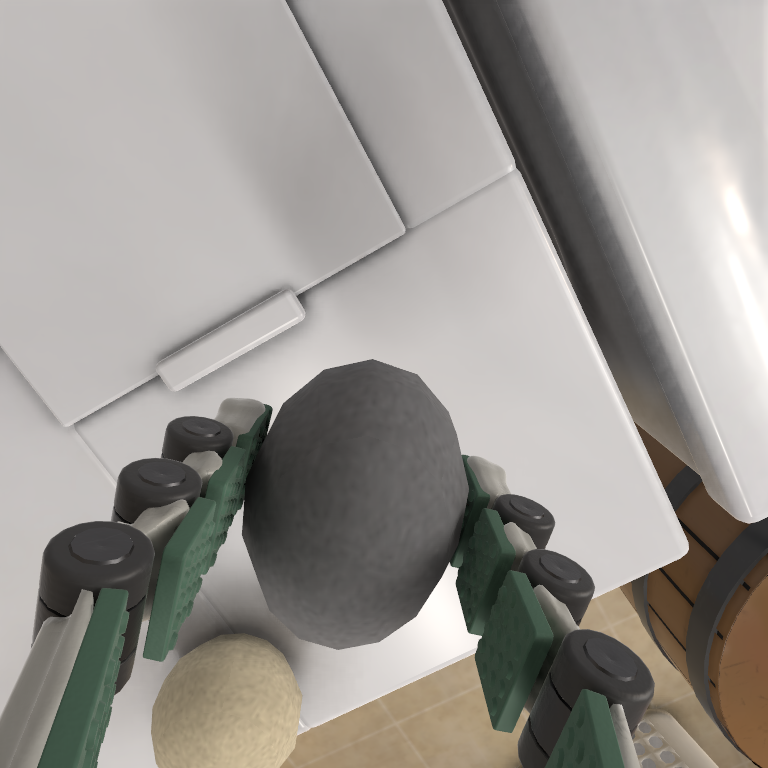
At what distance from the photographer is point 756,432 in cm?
28.0

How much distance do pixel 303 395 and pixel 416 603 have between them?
5.4cm

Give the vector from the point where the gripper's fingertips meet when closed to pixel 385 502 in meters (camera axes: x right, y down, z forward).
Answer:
(0.007, -0.005, -0.031)

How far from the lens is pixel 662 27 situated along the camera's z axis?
0.227 metres

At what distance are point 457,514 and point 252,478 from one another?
0.048m

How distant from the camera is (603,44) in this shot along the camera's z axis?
0.228 m

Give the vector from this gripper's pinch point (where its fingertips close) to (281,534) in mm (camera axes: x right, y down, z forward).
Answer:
(-14, 3, -27)

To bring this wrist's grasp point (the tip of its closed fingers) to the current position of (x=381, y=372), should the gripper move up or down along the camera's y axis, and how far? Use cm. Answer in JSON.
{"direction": "up", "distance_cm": 3.1}

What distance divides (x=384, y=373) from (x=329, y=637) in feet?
0.200

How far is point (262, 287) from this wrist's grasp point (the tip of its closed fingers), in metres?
0.131

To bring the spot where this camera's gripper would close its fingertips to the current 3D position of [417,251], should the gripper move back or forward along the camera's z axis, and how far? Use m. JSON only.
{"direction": "forward", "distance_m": 0.104}

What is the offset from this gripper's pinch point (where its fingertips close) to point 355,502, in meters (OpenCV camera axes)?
(0.001, -0.005, -0.032)

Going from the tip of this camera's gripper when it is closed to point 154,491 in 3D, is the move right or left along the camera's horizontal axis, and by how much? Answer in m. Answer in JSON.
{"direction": "left", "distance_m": 0.034}

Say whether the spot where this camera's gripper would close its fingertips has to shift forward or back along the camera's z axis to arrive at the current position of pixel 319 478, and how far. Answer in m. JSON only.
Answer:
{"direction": "back", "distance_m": 0.030}

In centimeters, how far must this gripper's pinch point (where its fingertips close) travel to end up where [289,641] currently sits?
20.1

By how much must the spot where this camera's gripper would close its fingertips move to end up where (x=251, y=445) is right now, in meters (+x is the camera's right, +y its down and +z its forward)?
(-0.024, -0.014, -0.010)

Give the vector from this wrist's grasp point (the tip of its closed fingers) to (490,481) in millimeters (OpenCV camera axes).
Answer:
(34, -3, 2)

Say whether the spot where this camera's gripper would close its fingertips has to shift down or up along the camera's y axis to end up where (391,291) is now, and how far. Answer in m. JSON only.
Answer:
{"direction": "up", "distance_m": 0.069}

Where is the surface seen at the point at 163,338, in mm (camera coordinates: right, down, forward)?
(-97, -20, 253)

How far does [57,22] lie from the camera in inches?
8.52
